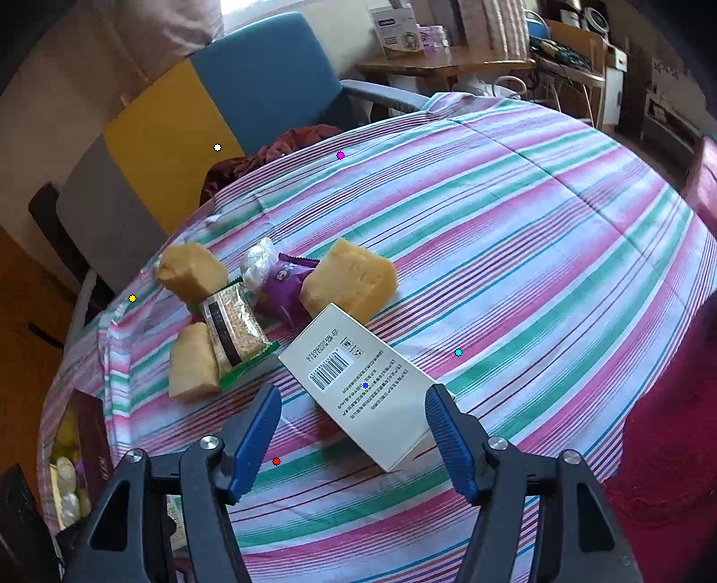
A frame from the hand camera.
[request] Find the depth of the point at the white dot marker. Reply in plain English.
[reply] I'd say 65.5 centimeters.
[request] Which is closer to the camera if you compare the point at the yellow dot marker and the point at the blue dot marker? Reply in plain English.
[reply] I'd say the point at the blue dot marker.
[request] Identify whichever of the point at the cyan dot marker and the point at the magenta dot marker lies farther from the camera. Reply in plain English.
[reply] The point at the magenta dot marker, I'd say.
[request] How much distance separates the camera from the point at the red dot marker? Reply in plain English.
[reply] About 18.0 centimeters.
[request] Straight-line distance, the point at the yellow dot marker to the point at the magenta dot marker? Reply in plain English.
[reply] Just about 40.9 centimeters.
